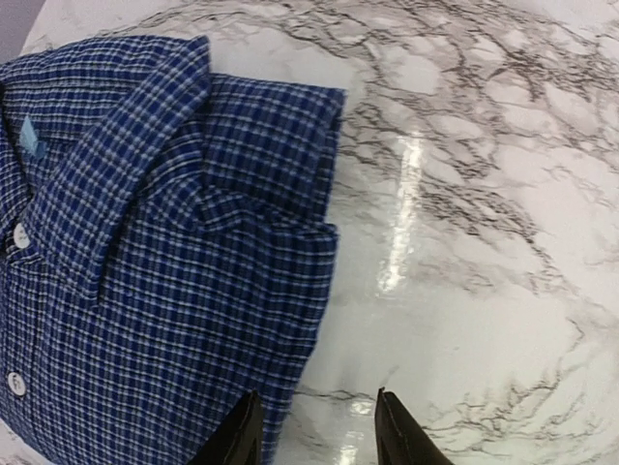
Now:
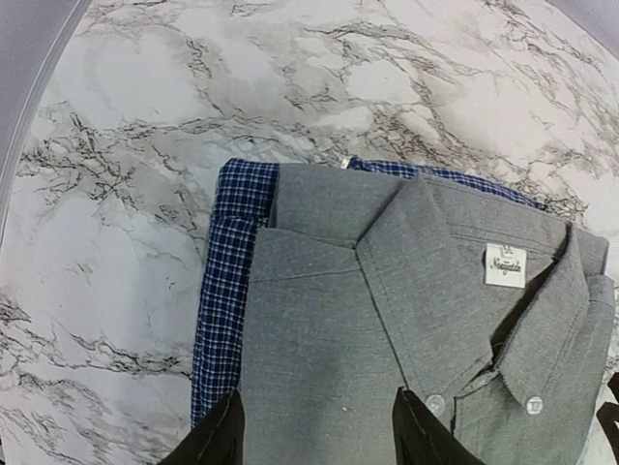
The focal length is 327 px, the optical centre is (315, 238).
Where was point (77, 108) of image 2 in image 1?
[52, 38]
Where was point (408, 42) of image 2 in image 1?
out of view
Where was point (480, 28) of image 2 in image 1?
out of view
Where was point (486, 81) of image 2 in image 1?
out of view
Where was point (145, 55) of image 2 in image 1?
out of view
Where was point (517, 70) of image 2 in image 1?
out of view
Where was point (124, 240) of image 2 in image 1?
hidden
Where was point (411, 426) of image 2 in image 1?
on the gripper
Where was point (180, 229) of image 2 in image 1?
hidden
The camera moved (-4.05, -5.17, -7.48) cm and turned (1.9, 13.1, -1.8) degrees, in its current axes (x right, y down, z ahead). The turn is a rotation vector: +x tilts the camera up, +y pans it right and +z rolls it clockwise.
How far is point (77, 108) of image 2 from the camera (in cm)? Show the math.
In image 1: (52, 38)
Lens distortion: too large to triangulate
Depth by eye ≈ 18.6 cm
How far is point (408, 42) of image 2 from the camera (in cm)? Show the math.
In image 1: out of view, so can't triangulate
Depth by eye ≈ 23.0 cm
